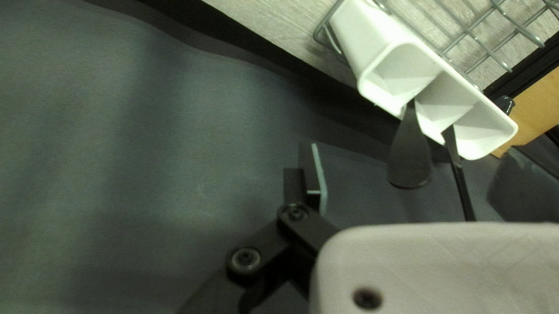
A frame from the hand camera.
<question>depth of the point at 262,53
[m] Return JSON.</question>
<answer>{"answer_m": 0.303}</answer>
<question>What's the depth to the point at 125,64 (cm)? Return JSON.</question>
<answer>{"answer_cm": 23.5}</answer>
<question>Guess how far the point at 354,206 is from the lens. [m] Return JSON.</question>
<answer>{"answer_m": 0.249}</answer>
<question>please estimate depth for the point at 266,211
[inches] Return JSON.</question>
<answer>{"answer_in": 8.1}</answer>
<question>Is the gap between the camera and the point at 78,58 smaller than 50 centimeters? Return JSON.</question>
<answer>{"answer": true}</answer>
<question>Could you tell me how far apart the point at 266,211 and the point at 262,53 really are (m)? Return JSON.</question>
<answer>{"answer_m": 0.168}</answer>
